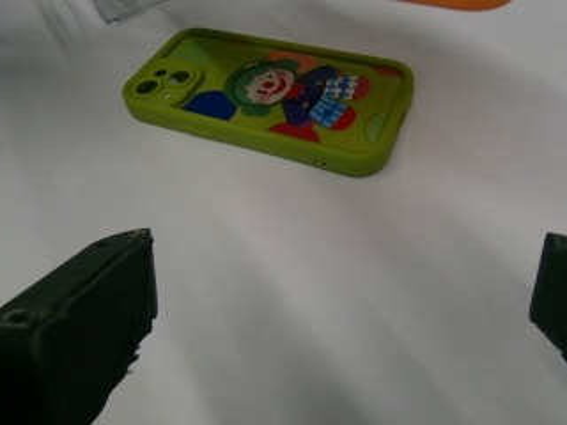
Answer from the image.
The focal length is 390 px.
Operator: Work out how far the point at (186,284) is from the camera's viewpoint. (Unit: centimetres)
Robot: The z-distance from the camera to the point at (186,284) is 16.1 cm.
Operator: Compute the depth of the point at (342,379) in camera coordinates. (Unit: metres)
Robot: Looking through the camera, the point at (342,379) is about 0.132 m away.
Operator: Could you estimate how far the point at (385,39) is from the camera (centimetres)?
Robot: From the viewpoint of this photo, the point at (385,39) is 23.8 cm away.
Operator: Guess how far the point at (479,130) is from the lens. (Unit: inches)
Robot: The point at (479,130) lies at roughly 7.4 in from the camera.
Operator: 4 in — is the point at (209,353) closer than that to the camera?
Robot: No.
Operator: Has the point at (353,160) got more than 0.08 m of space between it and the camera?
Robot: Yes.
